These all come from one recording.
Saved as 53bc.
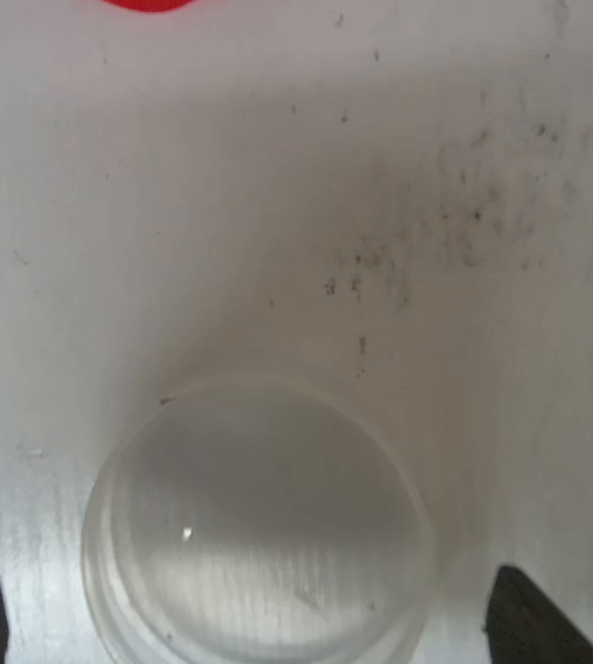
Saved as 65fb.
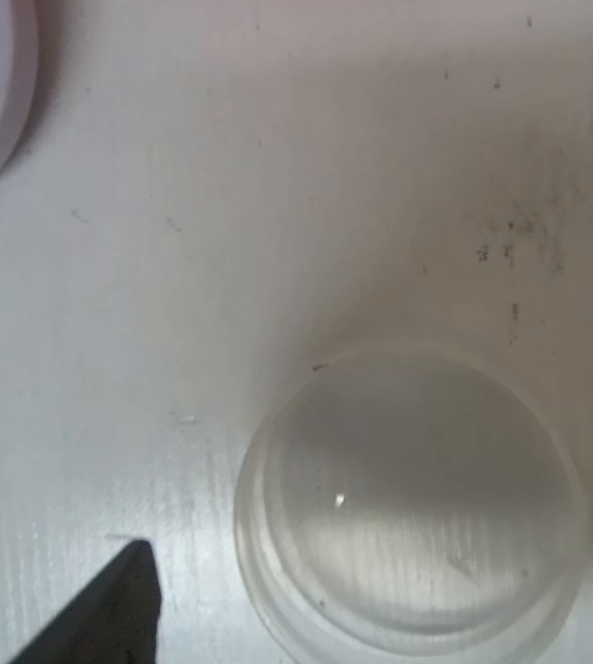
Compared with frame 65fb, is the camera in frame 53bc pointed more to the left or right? Right.
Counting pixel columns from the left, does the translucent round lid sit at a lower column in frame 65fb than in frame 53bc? No.
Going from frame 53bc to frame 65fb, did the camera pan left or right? Left.
